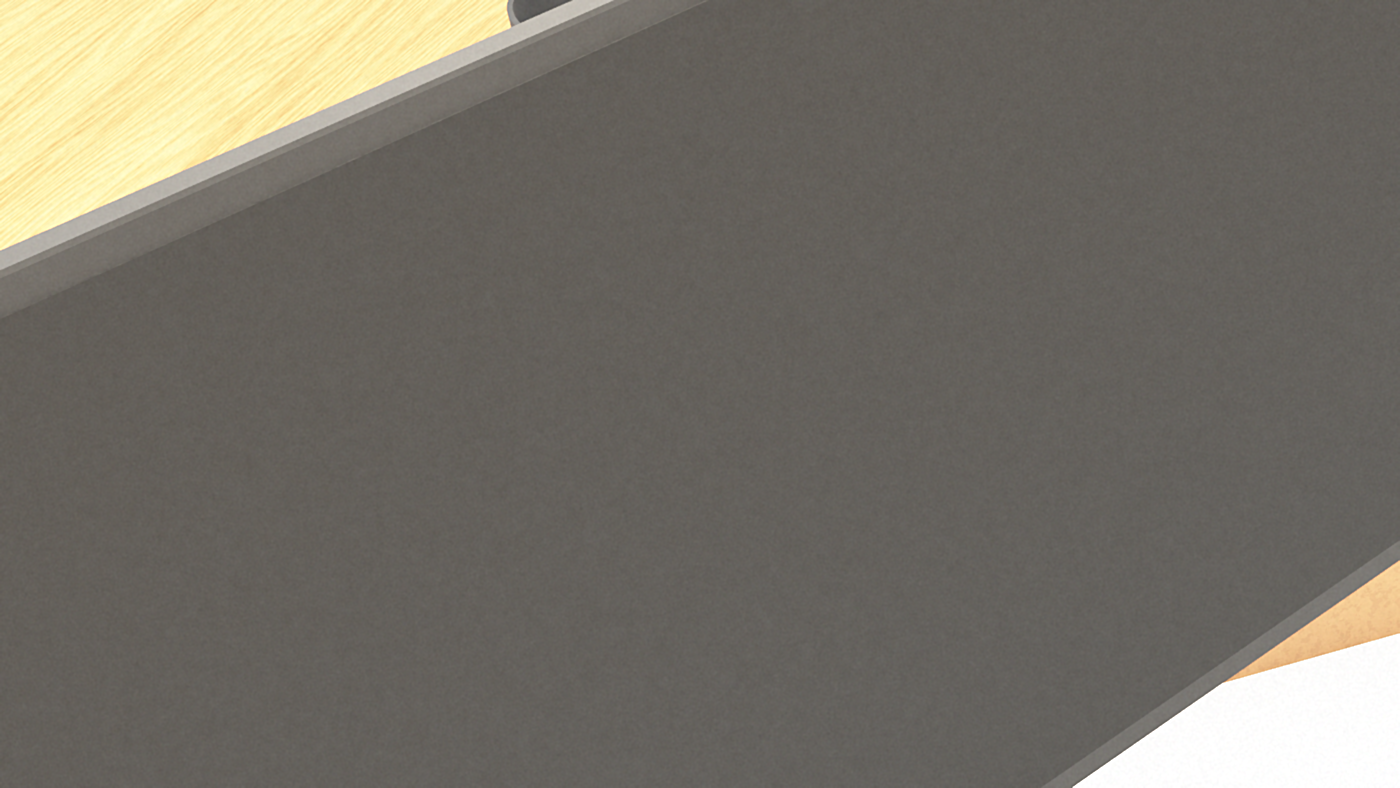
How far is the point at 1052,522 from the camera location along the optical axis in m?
0.780

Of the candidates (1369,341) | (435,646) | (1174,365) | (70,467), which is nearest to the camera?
(70,467)

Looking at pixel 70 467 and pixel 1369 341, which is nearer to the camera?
pixel 70 467

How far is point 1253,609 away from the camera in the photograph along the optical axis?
0.884 m

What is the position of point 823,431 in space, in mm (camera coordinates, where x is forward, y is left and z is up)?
(689, -31, -9)

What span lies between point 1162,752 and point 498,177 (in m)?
0.547

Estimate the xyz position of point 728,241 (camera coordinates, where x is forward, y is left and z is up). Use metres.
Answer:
(0.632, -0.007, 0.035)

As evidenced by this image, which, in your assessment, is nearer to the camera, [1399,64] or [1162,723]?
[1399,64]

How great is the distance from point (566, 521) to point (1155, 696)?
0.971 ft

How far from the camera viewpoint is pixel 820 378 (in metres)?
0.678

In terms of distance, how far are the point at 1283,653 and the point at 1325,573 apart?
0.171 metres

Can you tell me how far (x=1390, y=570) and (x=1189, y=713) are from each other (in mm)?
97

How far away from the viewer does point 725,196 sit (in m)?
0.624

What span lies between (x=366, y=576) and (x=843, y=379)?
0.144m

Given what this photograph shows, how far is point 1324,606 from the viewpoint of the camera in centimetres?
91.7

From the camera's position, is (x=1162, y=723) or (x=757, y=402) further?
(x=1162, y=723)

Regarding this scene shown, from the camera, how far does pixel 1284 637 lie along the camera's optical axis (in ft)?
2.981

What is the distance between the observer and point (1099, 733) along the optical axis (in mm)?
854

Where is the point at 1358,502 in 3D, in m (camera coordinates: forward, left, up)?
(0.898, -0.218, -0.036)

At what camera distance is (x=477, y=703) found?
2.126 feet

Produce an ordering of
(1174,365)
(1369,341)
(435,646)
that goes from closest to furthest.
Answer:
(435,646)
(1174,365)
(1369,341)

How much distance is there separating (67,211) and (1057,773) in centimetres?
185.8

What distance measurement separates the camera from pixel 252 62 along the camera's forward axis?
2.749 m
